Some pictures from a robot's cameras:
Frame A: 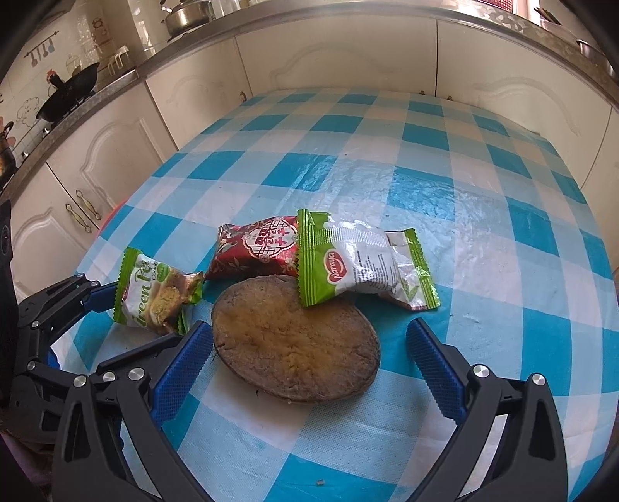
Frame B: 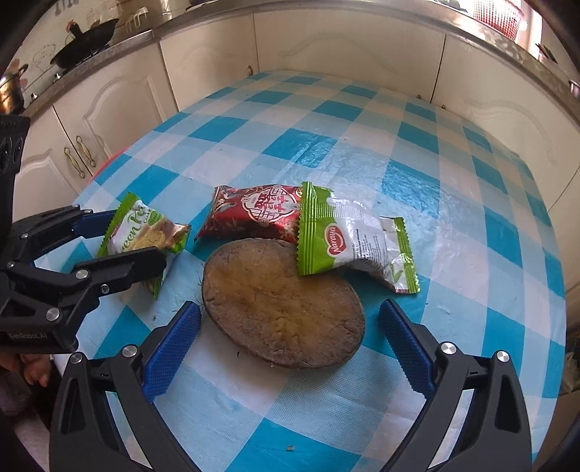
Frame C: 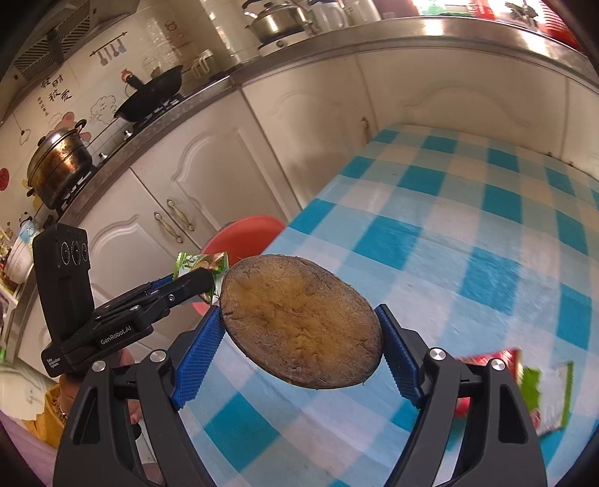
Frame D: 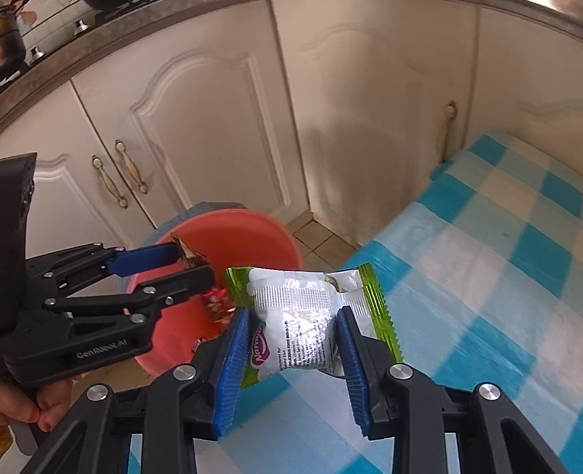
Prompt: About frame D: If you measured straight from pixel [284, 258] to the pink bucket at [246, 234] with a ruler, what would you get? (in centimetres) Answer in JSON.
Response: {"estimate_cm": 7.3}

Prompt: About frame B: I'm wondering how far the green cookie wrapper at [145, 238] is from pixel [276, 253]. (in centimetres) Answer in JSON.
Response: {"estimate_cm": 8.1}

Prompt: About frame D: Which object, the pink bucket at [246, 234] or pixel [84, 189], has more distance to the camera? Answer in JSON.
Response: {"estimate": "pixel [84, 189]"}

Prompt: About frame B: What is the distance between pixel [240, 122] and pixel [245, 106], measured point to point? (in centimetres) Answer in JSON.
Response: {"estimate_cm": 5.7}

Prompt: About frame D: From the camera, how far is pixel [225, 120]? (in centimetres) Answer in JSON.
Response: {"estimate_cm": 58.9}

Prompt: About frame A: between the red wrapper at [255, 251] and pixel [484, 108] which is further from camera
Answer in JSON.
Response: {"estimate": "pixel [484, 108]"}

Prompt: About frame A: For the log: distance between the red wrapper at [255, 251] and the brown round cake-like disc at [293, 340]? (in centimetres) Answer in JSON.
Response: {"estimate_cm": 5.7}

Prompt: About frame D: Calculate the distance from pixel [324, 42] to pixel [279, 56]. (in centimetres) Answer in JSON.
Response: {"estimate_cm": 14.7}

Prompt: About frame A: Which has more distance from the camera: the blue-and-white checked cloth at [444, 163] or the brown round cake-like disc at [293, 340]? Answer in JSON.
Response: {"estimate": "blue-and-white checked cloth"}

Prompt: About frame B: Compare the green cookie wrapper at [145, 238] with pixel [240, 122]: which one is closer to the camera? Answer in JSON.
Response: {"estimate": "green cookie wrapper at [145, 238]"}

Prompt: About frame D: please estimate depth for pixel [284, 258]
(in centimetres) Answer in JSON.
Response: {"estimate_cm": 35.0}

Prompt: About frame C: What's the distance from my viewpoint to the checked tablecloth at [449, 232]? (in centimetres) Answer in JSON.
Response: {"estimate_cm": 19.6}

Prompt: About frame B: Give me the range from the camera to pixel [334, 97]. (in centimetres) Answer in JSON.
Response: {"estimate_cm": 28.7}

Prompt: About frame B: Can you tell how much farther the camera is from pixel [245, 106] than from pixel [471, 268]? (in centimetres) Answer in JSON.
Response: {"estimate_cm": 14.4}

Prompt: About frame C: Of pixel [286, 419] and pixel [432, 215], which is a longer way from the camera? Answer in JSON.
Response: {"estimate": "pixel [432, 215]"}

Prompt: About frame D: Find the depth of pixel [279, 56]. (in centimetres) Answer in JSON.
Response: {"estimate_cm": 57.3}

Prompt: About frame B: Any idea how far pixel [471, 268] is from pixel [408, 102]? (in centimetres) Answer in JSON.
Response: {"estimate_cm": 32.4}

